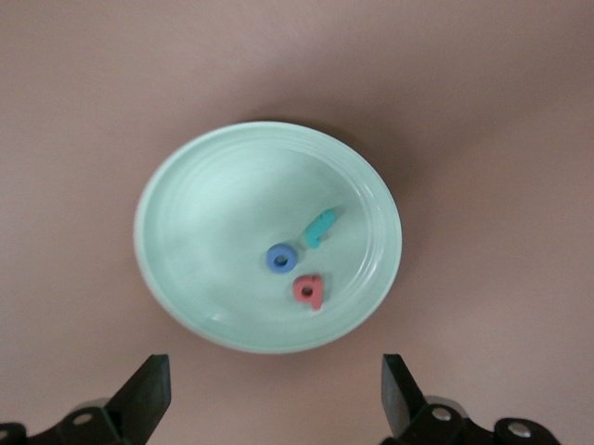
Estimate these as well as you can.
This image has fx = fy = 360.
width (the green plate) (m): 0.20
